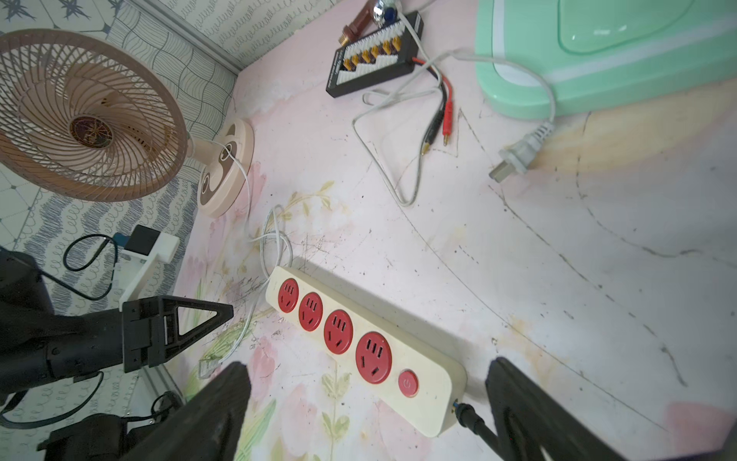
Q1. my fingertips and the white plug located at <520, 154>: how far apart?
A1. 0.179 m

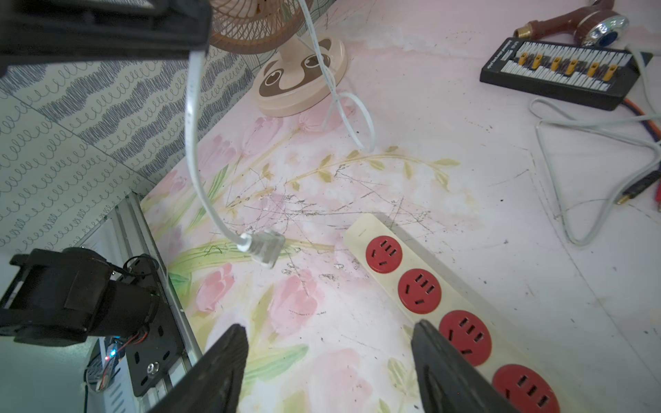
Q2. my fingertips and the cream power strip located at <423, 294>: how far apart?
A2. 0.146 m

